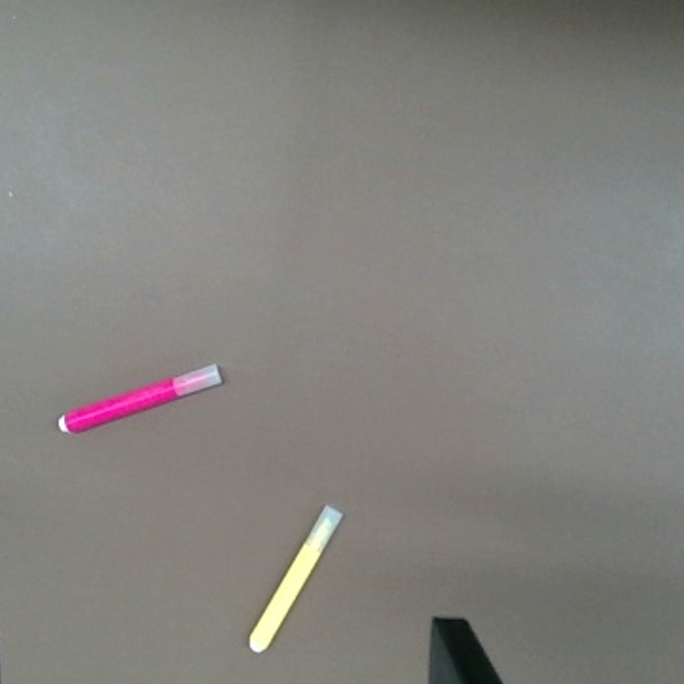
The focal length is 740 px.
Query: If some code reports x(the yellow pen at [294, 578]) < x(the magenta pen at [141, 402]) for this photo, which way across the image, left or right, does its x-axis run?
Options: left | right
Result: left
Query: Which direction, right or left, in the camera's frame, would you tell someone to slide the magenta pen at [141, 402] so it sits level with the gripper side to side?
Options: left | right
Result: right
